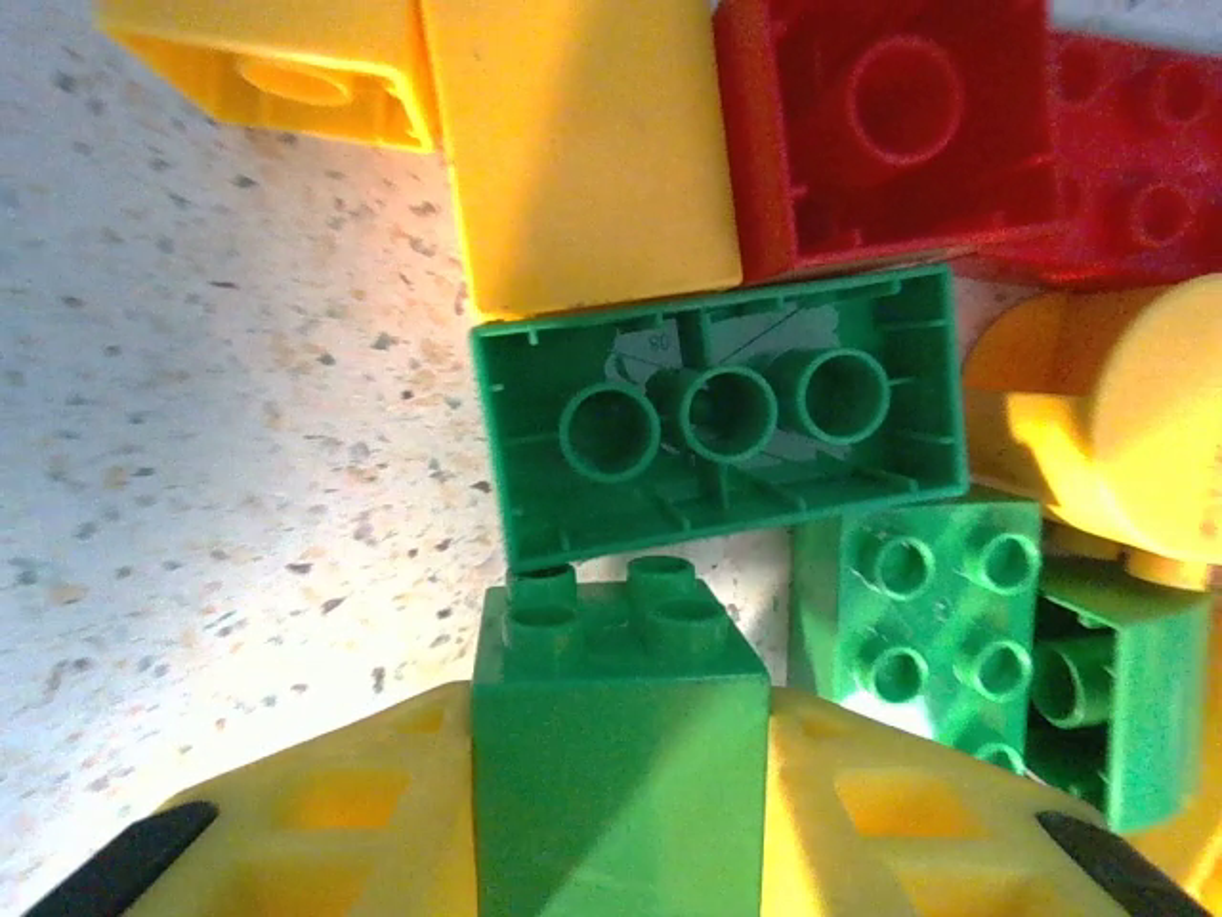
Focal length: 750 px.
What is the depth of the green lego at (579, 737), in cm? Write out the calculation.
True size: about 3.2 cm
Edges: (472, 737), (768, 737)
Size in pixels = 768 - 472 = 296 px
Distance = focal length * true size / size in pixels = 750 * 3.2 / 296 = 8.1 cm
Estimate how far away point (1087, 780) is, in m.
0.110
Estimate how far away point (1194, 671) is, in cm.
10.4
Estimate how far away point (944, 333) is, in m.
0.099
